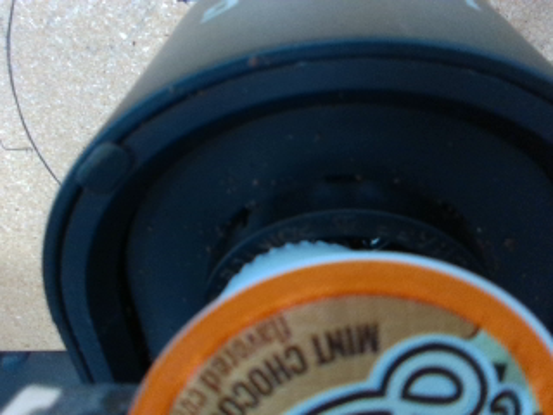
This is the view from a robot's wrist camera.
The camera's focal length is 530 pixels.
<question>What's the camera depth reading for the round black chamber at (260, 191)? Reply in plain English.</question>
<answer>Its depth is about 3.9 inches.</answer>
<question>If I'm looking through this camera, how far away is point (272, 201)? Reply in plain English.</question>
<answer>3.9 inches from the camera.</answer>
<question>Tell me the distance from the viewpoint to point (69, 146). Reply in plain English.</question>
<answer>That's 15.9 inches.</answer>
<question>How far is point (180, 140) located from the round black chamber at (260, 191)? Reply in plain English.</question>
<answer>They're about 0.8 inches apart.</answer>
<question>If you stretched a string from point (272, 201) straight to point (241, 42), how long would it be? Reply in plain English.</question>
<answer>1.2 inches or so.</answer>
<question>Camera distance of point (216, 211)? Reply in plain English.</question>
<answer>4.0 inches from the camera.</answer>
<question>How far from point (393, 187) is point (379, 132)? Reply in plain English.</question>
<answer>0.5 inches or so.</answer>
